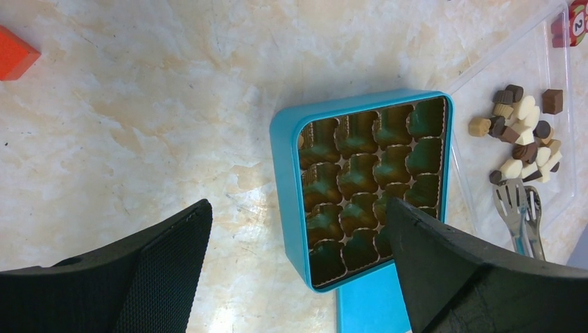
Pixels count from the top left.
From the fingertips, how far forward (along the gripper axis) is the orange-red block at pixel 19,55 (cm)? 9.3 cm
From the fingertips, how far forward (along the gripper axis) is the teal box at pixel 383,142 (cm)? 13.6 cm
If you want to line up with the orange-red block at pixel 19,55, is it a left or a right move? left
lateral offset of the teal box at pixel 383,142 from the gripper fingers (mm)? 86 mm right
